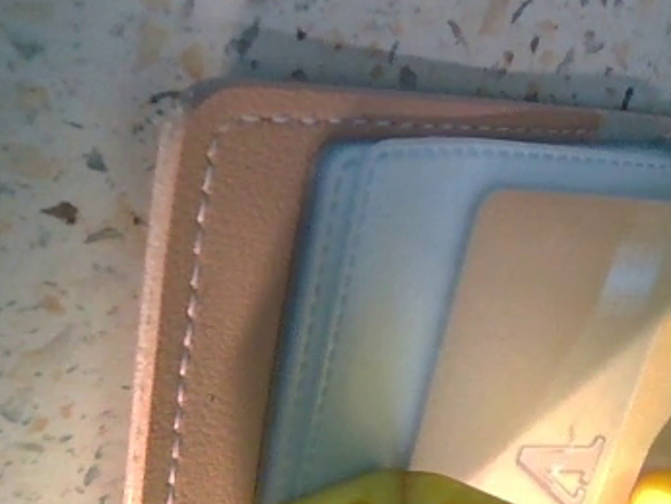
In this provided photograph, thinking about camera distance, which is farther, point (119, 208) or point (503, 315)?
point (503, 315)

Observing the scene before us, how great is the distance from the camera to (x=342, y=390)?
80mm

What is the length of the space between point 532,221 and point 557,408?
30mm

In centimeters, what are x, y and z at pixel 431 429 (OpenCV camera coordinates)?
(1.2, 2.1, 9.0)

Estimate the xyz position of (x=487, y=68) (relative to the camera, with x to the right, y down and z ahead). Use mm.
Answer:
(18, -21, 85)

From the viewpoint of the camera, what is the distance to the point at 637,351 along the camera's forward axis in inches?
4.00

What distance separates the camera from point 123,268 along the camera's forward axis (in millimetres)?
69

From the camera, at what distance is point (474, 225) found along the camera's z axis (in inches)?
3.15

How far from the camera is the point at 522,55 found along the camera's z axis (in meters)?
0.088

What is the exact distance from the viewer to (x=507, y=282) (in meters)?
0.086

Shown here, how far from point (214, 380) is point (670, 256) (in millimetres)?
61

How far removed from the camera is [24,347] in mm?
67

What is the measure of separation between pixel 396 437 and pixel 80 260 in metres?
0.041

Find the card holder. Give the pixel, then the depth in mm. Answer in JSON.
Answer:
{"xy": [239, 355], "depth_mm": 73}

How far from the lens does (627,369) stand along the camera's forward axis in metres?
0.102

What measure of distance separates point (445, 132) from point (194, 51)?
0.026 m

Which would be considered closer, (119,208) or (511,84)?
(119,208)
